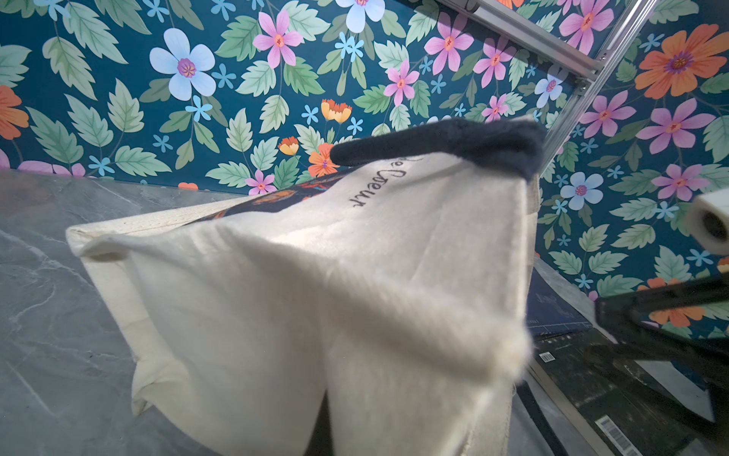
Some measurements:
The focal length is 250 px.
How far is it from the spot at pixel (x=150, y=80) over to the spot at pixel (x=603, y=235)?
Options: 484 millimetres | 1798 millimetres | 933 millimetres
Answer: 933 millimetres
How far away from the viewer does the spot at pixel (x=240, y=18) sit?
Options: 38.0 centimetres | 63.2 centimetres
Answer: 38.0 centimetres
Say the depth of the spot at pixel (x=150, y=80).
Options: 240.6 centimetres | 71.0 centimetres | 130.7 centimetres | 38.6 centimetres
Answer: 38.6 centimetres
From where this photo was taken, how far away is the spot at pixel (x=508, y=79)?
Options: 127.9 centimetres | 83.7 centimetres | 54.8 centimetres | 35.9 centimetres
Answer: 54.8 centimetres
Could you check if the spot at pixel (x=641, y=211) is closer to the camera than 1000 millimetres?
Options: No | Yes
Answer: Yes
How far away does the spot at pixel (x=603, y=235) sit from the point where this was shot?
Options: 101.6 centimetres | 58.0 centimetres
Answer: 58.0 centimetres
